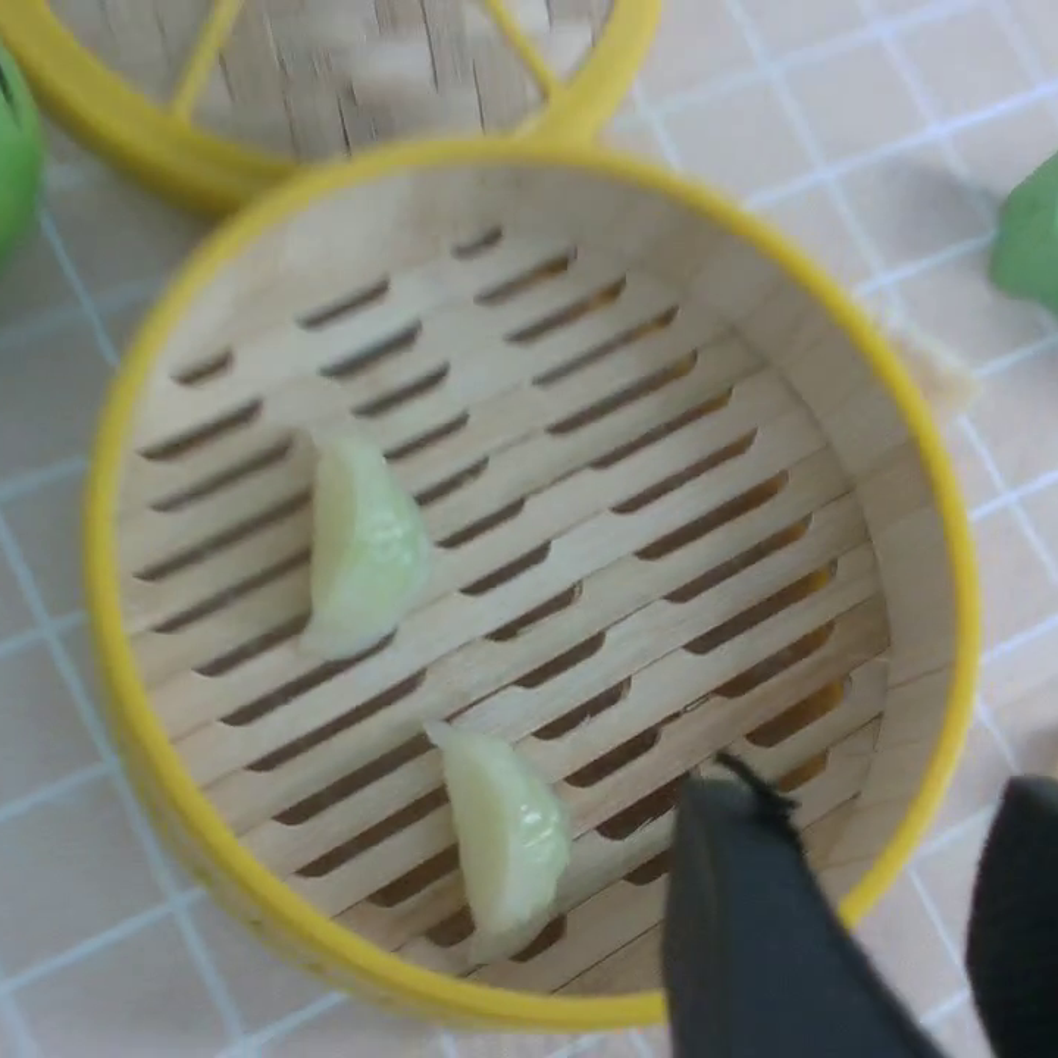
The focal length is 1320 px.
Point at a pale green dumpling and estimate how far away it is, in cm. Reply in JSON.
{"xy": [372, 545], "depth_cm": 31.6}
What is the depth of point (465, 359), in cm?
35.4
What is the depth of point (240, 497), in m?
0.33
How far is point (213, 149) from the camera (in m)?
0.36
